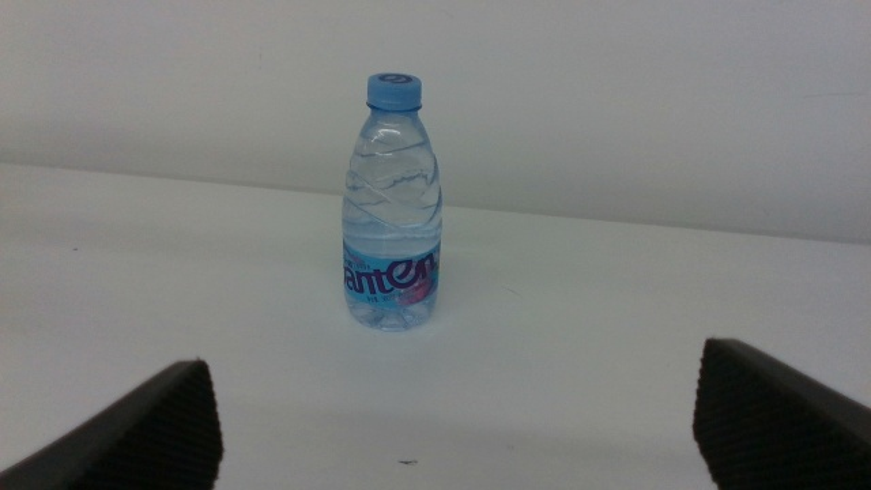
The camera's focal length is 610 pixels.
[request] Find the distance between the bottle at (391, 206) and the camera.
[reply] 0.358 metres
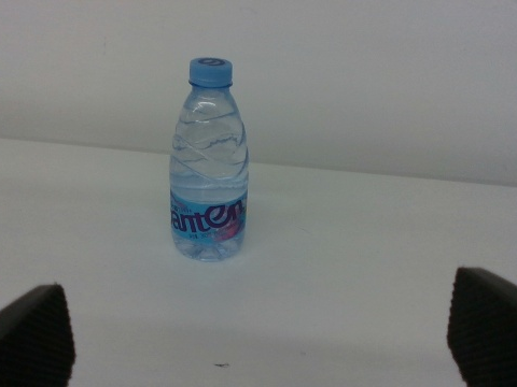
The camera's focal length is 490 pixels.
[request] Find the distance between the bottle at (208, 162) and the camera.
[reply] 0.358 metres
